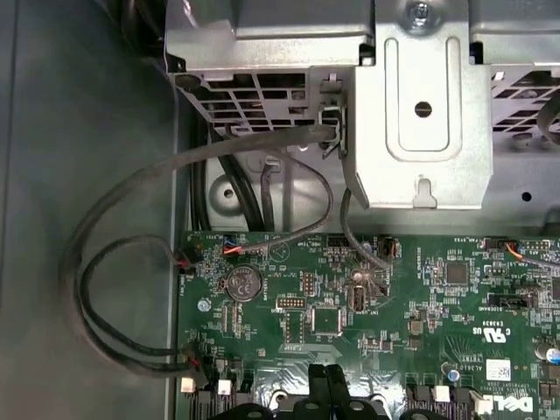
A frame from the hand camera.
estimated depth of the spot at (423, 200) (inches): 4.8
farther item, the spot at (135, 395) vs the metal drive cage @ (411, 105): spot at (135, 395)
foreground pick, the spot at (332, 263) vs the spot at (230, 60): spot at (230, 60)
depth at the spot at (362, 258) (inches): 7.7
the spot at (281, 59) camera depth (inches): 5.1
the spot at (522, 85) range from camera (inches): 5.6
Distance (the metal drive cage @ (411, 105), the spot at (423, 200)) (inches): 1.3
